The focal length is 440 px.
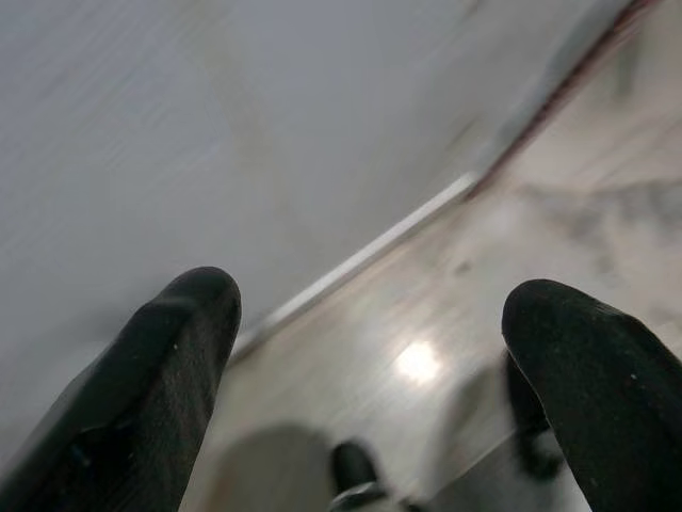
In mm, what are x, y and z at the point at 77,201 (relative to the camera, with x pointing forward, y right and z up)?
(169, -105, 22)

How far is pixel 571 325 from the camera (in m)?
0.08

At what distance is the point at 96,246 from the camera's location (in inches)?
7.84

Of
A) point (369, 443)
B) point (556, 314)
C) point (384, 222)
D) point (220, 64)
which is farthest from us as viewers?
point (369, 443)

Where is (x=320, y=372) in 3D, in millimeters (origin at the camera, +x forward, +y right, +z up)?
(653, -38, -172)

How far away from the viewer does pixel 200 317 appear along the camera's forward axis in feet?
0.26

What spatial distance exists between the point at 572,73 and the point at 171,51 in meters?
0.37

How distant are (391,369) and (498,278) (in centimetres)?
22.4

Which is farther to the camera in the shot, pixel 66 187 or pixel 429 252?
pixel 429 252

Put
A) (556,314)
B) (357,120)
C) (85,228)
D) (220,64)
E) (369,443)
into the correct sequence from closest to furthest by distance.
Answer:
(556,314) → (220,64) → (85,228) → (357,120) → (369,443)

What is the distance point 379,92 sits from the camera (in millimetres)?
237

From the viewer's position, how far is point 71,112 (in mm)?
137

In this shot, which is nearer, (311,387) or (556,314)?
(556,314)

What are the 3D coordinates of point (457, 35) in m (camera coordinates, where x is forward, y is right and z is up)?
(0.236, 0.061, 0.121)

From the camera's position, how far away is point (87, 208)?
17.6cm

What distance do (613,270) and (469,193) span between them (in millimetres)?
268

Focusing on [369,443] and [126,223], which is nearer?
[126,223]

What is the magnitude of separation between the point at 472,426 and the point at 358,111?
21.66 inches

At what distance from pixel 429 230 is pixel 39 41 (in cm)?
63.3

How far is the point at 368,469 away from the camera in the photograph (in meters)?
0.58

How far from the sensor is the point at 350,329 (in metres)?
0.67

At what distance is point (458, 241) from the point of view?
2.322ft

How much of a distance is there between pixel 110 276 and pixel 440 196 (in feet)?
1.59
